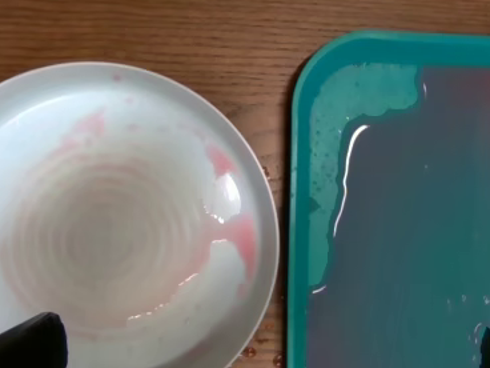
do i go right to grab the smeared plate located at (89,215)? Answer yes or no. No
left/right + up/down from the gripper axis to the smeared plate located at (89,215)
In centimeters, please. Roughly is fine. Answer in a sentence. The alignment correction needed for the smeared plate located at (89,215) in the gripper frame is 10 centimeters left and 5 centimeters down.
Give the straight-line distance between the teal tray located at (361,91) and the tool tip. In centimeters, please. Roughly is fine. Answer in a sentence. The teal tray located at (361,91) is located 20 centimeters from the end effector's fingertips.
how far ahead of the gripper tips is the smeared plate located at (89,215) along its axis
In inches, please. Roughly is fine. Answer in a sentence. In the pointing direction, the distance still to close between the jaws and the smeared plate located at (89,215) is 5 inches.
